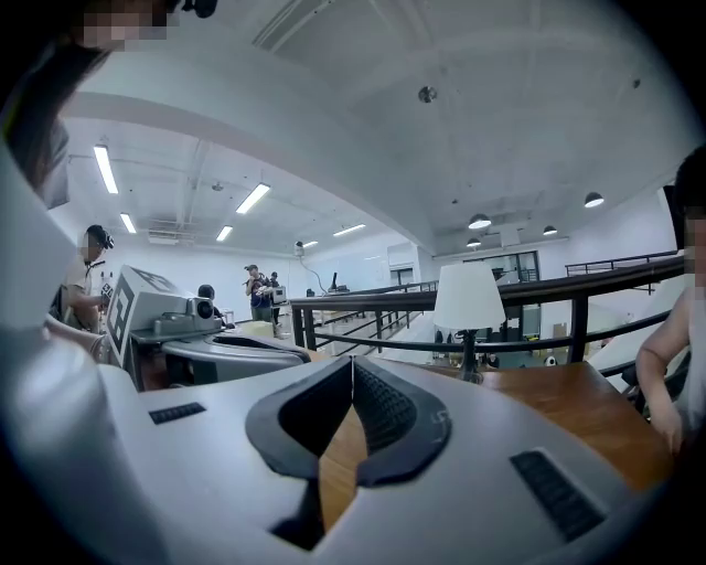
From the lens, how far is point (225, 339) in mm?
126

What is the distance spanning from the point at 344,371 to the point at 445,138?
337.8 cm

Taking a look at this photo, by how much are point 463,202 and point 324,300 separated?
4.628 m

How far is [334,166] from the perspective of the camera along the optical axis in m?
1.605

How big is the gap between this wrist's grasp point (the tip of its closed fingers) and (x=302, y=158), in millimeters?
1693

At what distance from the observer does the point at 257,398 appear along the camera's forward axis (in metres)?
0.052

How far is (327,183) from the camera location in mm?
1644

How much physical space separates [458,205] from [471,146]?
1.971 metres

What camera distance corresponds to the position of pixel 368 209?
7.620ft

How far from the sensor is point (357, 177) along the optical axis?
192.6cm

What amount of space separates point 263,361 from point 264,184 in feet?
9.802

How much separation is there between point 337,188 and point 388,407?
2.010m

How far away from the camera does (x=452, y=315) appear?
14.49 inches

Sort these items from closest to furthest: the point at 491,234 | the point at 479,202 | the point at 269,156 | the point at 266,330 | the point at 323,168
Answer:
the point at 266,330
the point at 269,156
the point at 323,168
the point at 479,202
the point at 491,234

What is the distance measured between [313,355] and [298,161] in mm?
1502

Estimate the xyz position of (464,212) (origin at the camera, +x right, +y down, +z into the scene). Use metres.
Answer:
(3.198, -1.909, 4.112)

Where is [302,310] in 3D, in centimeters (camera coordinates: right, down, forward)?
(-33.4, 21.0, 105.6)

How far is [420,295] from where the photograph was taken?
0.623m

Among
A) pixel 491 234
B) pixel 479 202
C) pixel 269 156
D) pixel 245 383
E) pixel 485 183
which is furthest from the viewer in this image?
pixel 491 234

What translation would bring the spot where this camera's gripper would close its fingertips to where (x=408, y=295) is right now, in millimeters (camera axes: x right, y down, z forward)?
(228, 14, 548)

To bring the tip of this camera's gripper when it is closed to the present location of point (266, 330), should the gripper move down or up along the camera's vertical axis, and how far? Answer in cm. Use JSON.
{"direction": "down", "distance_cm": 23.3}

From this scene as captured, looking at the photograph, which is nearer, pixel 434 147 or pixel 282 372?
pixel 282 372

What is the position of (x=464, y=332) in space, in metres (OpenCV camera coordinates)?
(0.312, 0.152, 0.407)

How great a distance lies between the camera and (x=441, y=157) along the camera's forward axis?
7.997 ft

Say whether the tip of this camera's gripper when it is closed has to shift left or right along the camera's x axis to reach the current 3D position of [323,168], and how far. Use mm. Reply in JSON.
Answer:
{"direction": "left", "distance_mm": 296}

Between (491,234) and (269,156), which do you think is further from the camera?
(491,234)

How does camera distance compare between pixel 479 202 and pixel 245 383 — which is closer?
pixel 245 383
